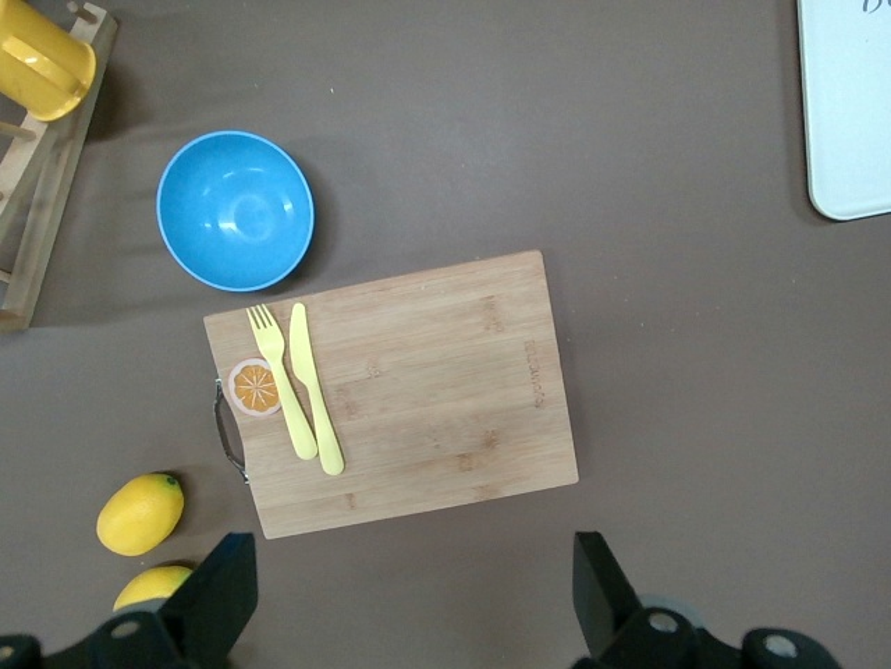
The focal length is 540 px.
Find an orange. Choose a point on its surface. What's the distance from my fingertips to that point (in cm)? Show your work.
Where the fingertips would meet: pixel (416, 544), depth ≈ 16.4 cm
Orange: pixel (252, 389), depth ≈ 52.4 cm
Ahead = object depth - fingertip depth = 52.4 - 16.4 = 36.0 cm
Right of the fingertips ≈ -18.2 cm
Down from the fingertips ≈ -1.5 cm
Total distance = √(ahead² + right² + down²) = √(36.0² + (-18.2)² + (-1.5)²) = 40.4 cm
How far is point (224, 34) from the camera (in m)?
0.483
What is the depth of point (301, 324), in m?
0.514
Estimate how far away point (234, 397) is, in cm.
52.6
